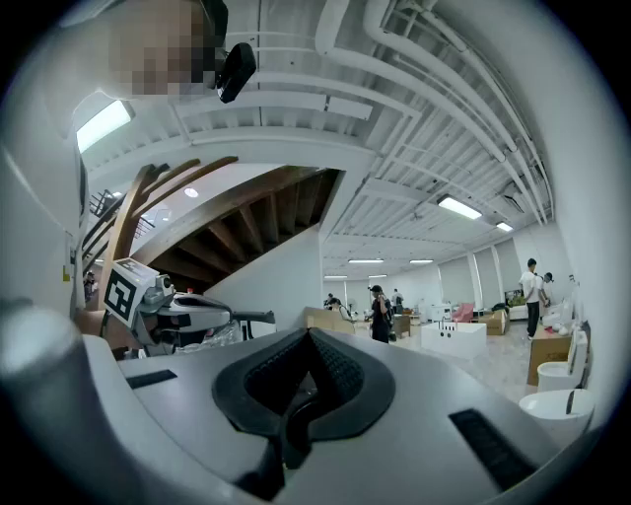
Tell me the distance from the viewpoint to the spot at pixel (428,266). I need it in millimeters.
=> Close to 4730 mm.
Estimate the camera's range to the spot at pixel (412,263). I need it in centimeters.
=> Close to 482.1 cm.
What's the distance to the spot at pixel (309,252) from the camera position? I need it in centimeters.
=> The spot at pixel (309,252) sits about 237.1 cm away.
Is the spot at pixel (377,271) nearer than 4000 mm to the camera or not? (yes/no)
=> No
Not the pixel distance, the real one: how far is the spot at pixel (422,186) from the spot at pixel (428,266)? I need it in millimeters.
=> I get 4345 mm.
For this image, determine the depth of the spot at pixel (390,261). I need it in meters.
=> Somewhere near 4.803 m.
